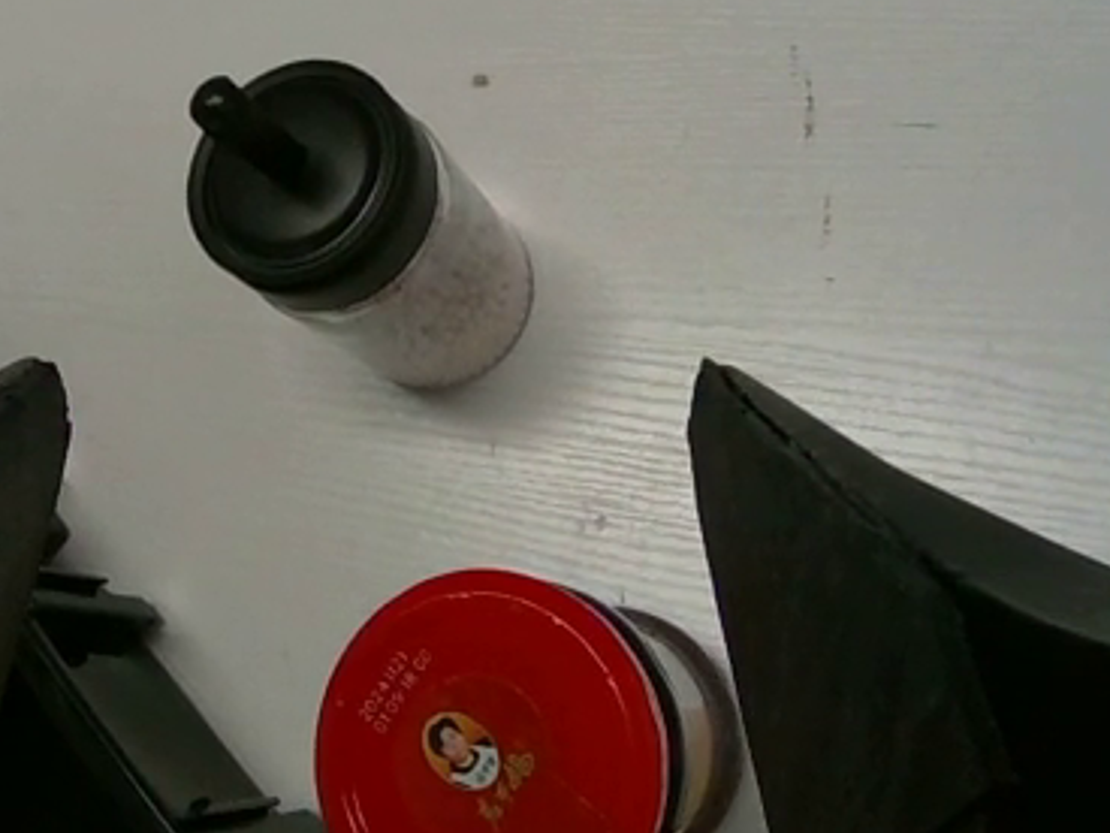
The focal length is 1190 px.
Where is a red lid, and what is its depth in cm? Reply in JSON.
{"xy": [490, 722], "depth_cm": 21.3}
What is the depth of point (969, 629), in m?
0.075
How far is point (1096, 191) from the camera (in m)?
0.331
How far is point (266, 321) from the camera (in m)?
0.414
